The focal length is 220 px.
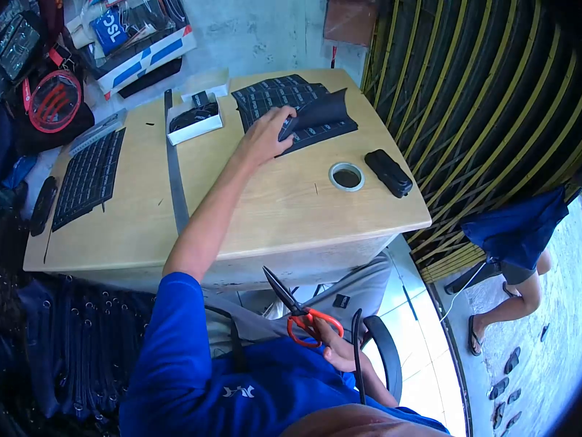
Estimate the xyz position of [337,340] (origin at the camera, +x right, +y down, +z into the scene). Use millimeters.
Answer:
(85, 210, 342)

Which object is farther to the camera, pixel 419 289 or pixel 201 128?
pixel 419 289

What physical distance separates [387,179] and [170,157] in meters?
0.466

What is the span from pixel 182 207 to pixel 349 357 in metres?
0.411

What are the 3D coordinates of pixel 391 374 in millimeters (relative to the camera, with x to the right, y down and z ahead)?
(242, 356, 385)

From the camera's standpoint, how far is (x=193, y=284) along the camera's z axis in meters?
0.273

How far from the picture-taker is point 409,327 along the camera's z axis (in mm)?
1019

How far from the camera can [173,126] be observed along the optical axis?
1.524 ft

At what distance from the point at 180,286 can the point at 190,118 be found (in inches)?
16.30

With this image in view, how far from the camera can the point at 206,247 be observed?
1.042 ft

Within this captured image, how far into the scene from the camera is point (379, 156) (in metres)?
0.412

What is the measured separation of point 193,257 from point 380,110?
1.034m

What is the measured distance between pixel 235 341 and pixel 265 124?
479mm

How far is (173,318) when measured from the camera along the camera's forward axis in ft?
0.686

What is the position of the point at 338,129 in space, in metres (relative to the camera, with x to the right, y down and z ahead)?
(0.106, -0.195, 0.461)

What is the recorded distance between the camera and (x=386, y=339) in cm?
45.2

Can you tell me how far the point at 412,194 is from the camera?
0.386 meters

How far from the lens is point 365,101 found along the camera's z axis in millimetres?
515

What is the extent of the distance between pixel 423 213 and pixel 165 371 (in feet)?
1.499

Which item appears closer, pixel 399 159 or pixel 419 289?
pixel 399 159
